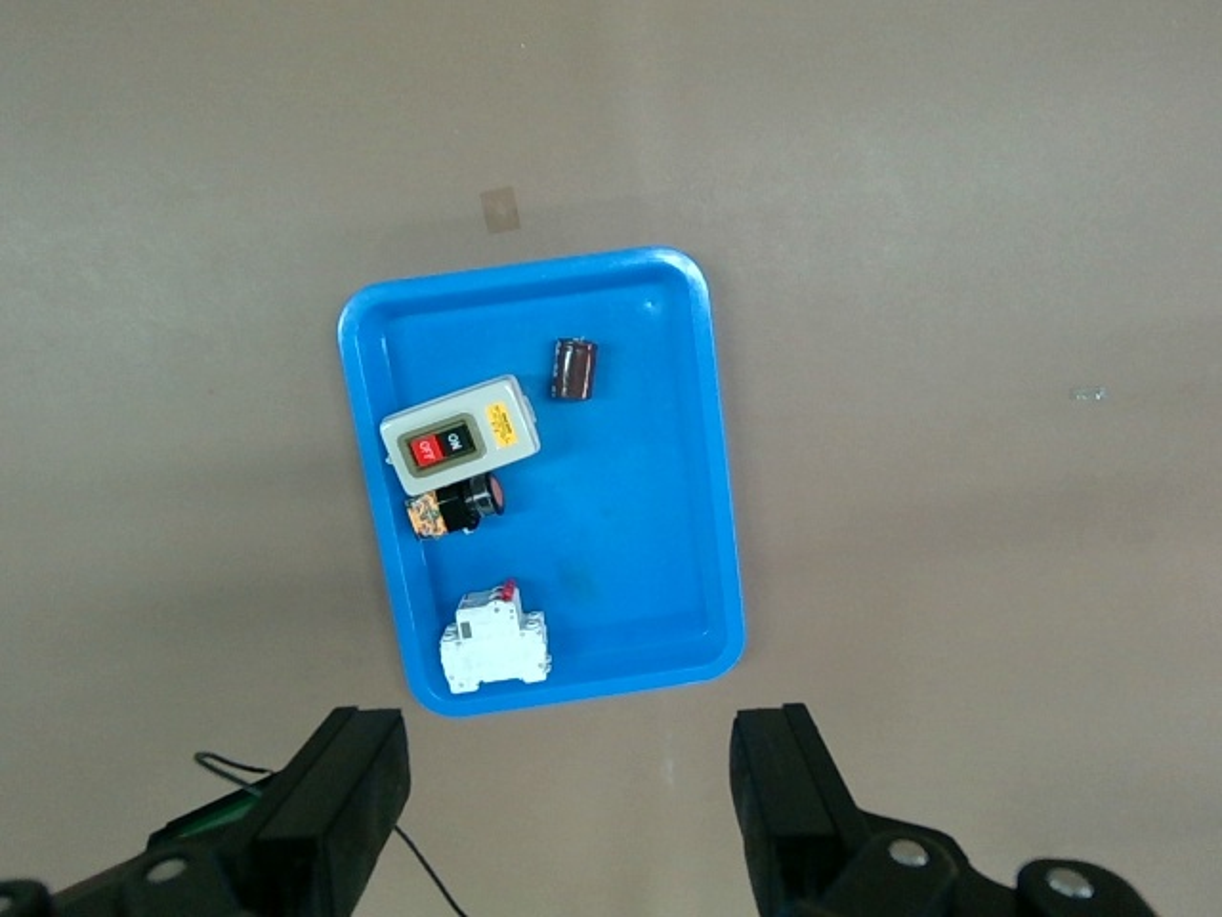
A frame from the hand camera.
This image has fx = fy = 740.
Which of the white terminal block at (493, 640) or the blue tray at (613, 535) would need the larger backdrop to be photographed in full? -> the blue tray
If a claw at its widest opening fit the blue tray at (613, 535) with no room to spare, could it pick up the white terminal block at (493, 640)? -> yes
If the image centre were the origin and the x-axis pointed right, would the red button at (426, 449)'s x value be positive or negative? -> negative
